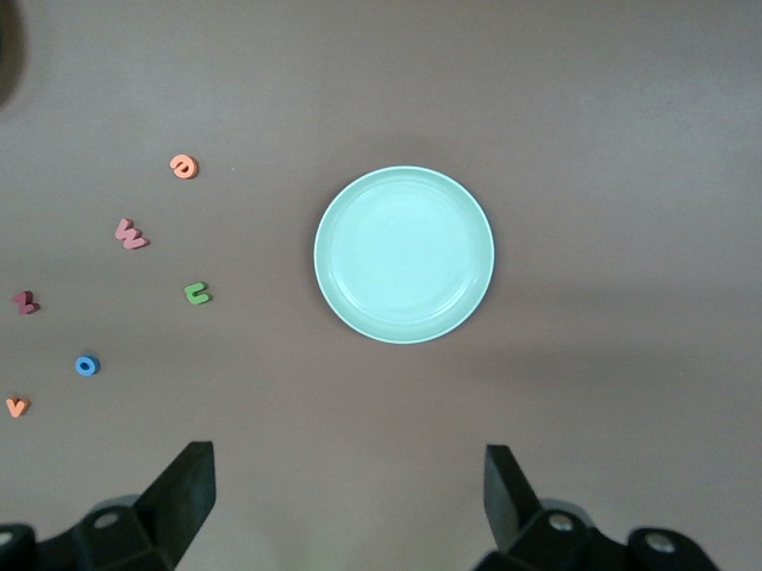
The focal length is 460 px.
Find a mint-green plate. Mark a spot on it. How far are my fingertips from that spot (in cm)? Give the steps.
Where the fingertips would meet: pixel (353, 454), depth ~ 16.4 cm
Mint-green plate: pixel (403, 240), depth ~ 52.3 cm
Forward = object depth - fingertip depth = 52.3 - 16.4 = 35.9 cm
Right of the fingertips ~ 3.2 cm
Down from the fingertips ~ -11.2 cm
Total distance = sqrt(forward**2 + right**2 + down**2) = sqrt(35.9**2 + 3.2**2 + (-11.2)**2) = 37.7 cm
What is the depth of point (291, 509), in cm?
61.1
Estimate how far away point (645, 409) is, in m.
0.564
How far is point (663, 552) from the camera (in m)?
0.092
